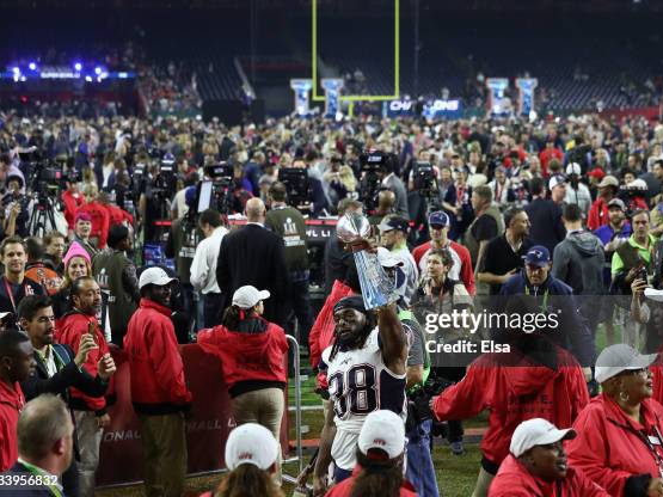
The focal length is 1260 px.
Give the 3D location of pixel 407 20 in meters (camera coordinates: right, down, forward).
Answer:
(2.92, -8.69, 47.91)

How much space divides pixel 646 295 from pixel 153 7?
4532 centimetres

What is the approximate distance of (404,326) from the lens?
600 centimetres

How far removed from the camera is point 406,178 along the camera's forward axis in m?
19.2

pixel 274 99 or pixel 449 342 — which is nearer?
pixel 449 342

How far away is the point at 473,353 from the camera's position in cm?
728

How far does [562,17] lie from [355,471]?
162ft

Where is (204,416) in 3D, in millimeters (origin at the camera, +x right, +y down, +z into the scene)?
(-831, 1102, 8252)

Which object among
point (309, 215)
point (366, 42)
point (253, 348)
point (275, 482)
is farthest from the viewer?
point (366, 42)

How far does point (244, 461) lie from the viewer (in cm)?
430

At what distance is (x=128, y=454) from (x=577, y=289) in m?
3.68

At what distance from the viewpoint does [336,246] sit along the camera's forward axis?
32.6 feet

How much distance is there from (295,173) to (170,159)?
211cm

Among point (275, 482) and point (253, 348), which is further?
point (253, 348)

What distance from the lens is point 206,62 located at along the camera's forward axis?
48.9 metres

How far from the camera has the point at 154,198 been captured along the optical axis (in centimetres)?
1481

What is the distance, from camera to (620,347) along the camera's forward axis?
5.63 meters

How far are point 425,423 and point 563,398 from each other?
763 millimetres

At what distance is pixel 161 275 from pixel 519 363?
7.80 ft

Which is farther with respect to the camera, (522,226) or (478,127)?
(478,127)

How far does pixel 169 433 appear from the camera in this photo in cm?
750

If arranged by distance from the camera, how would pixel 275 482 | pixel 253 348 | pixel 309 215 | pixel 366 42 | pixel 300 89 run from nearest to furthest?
pixel 275 482 → pixel 253 348 → pixel 309 215 → pixel 300 89 → pixel 366 42

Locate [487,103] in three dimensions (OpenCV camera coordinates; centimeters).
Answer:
(537, -498, 4304)
